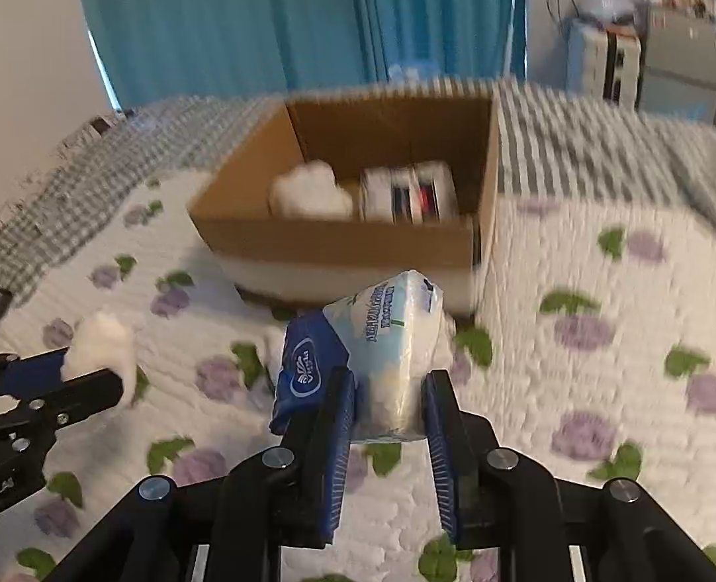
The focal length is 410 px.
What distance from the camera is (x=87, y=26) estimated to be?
0.660 metres

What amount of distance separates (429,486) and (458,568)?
0.057m

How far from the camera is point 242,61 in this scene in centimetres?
127.3

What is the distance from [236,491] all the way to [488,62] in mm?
2287

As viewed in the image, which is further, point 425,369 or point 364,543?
point 364,543

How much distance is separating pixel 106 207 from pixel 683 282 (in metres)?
0.723

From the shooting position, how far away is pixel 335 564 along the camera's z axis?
0.200 m

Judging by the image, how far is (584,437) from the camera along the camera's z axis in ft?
0.744

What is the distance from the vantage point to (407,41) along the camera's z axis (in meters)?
1.931

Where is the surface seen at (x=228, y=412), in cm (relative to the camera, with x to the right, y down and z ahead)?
(-10.3, 9.6, 30.2)

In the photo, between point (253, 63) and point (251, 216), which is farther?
point (253, 63)

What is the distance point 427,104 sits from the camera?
35.6 centimetres

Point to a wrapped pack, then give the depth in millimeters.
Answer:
(405, 191), 335 millimeters

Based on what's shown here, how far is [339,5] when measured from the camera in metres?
1.727

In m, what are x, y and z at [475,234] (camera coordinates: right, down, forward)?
(0.069, -0.033, 0.233)

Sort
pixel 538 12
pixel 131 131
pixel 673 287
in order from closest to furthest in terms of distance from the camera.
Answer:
pixel 673 287 < pixel 131 131 < pixel 538 12

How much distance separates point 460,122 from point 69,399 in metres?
0.373

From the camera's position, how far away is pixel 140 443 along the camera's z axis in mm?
287
